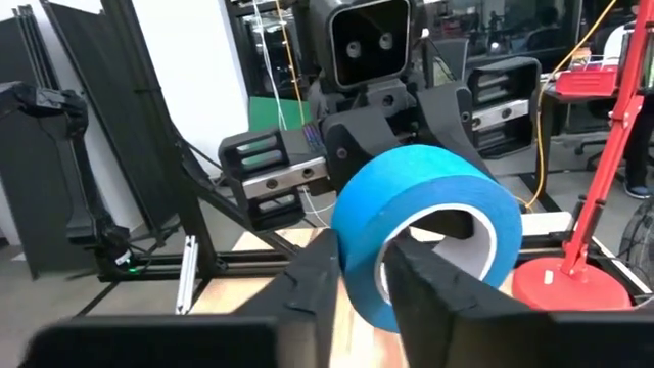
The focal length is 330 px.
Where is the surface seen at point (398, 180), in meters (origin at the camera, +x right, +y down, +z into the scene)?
(0.019, -0.001, 0.099)

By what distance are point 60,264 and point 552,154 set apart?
4.460 m

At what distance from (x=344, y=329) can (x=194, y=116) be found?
3.222 meters

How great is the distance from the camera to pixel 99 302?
2155mm

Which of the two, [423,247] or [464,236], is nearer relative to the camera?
[423,247]

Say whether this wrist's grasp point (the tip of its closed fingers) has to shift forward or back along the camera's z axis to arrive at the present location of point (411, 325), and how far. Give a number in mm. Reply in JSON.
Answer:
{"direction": "back", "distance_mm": 30}

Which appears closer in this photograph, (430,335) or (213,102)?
(430,335)

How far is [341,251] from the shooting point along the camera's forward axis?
10.2 cm

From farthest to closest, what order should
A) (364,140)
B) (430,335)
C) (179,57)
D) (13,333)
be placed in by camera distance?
(179,57) → (13,333) → (364,140) → (430,335)

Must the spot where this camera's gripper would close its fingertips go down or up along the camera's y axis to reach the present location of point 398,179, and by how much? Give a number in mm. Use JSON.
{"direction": "up", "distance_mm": 20}

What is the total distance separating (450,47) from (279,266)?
3.127 metres

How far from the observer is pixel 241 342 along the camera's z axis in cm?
3.5

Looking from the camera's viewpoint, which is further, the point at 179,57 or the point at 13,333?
the point at 179,57

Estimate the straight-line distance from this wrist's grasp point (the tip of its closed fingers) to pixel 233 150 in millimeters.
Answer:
91

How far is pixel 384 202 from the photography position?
0.095 m

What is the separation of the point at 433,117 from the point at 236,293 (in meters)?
0.608

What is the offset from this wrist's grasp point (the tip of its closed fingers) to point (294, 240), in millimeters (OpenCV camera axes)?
(-104, 118, 688)

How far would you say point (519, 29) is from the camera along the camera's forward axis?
11.254 feet

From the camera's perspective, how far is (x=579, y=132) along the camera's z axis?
332.0 cm

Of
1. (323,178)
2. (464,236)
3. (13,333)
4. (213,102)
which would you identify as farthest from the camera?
(213,102)

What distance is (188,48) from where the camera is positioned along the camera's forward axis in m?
3.079

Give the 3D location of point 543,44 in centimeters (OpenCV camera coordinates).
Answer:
(220.6, -147.0, 343.5)

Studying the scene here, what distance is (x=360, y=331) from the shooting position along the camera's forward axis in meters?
0.518

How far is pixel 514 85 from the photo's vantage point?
195 mm

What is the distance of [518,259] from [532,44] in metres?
3.721

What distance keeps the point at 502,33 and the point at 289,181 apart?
13.415 ft

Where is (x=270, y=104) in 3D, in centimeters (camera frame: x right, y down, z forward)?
(-68.4, -86.0, 357.2)
